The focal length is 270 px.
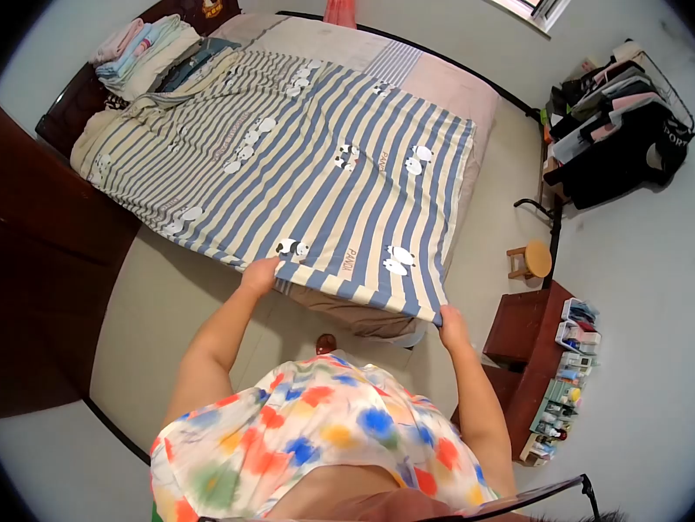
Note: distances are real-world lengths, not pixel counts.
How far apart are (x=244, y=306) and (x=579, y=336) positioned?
1458 mm

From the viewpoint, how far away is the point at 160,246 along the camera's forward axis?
1.243 meters

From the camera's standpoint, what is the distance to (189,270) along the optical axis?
4.015 feet

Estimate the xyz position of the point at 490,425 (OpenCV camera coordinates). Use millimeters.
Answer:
(254, 294, 358)

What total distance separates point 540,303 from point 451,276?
527 millimetres

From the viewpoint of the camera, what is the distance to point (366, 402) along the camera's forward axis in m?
0.305

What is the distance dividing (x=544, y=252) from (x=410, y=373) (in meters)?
1.086

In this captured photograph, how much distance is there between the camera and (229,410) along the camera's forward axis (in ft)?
0.763

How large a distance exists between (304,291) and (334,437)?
82.9 centimetres

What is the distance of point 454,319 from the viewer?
58.1cm

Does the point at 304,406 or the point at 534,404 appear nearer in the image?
the point at 304,406

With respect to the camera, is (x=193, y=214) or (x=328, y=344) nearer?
(x=193, y=214)

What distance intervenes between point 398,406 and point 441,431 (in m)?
0.071

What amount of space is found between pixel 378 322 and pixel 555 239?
61.90 inches

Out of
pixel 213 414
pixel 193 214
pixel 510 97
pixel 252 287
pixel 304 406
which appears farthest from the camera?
pixel 510 97

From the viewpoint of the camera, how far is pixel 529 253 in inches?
50.23

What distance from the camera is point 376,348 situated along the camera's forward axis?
1467mm

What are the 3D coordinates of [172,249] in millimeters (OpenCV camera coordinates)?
(-925, -65, 1185)

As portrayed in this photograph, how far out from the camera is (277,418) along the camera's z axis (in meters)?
0.241

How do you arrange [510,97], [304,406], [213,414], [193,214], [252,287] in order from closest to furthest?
[213,414]
[304,406]
[252,287]
[193,214]
[510,97]

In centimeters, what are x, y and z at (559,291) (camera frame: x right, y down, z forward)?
(106.9, 14.6, 103.0)

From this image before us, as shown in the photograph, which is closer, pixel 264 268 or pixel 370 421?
pixel 370 421

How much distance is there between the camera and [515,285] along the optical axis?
4.865 ft
